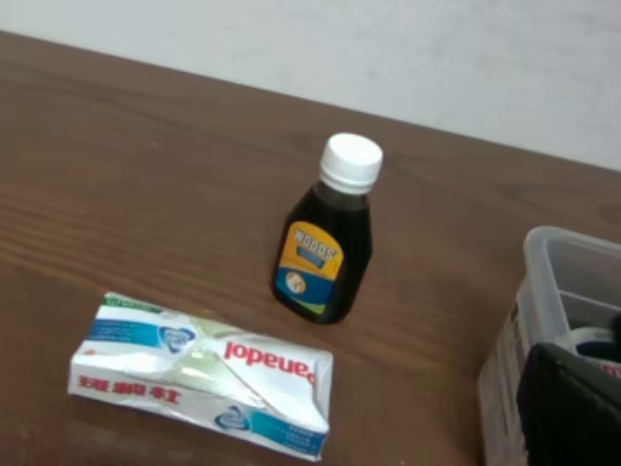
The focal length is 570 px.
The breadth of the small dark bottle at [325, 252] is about 4.6 centimetres.
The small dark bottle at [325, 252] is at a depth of 31.4 centimetres.
